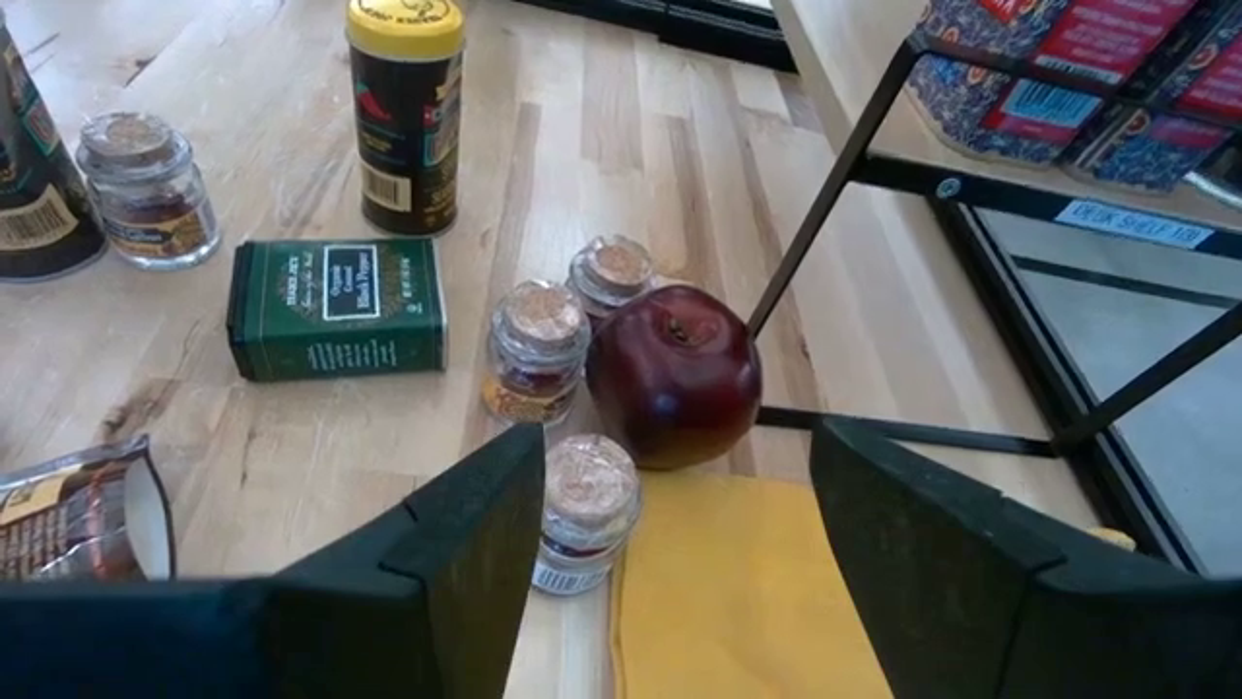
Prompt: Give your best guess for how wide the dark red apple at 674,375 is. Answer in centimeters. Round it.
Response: I'd say 6 cm.

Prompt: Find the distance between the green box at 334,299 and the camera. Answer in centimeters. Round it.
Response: Maybe 25 cm.

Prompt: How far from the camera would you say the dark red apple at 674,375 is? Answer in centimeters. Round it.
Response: Depth: 22 cm.

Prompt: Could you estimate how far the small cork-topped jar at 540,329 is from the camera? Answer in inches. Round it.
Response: Maybe 9 in.

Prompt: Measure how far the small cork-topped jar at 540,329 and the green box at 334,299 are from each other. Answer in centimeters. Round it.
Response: My estimate is 9 cm.

